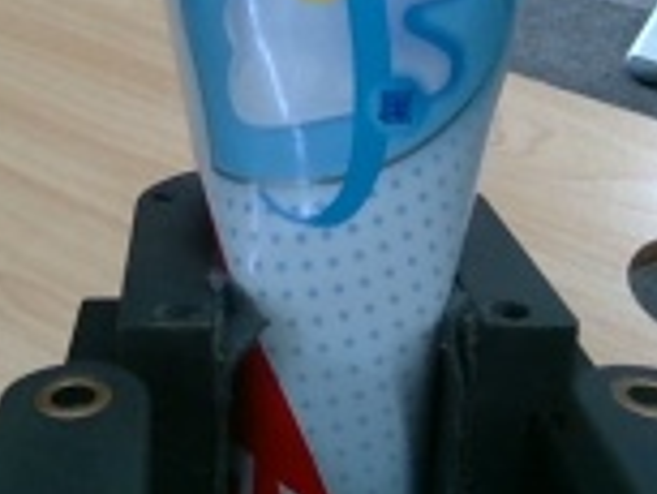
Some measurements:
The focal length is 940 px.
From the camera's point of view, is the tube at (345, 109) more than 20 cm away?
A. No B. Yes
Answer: A.
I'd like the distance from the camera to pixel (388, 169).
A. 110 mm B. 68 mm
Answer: B.
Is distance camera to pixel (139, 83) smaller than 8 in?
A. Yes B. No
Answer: B.
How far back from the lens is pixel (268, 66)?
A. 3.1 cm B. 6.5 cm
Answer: B.
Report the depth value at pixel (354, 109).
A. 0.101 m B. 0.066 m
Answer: B.
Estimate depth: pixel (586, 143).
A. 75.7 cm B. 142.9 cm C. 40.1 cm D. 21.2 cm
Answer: C.
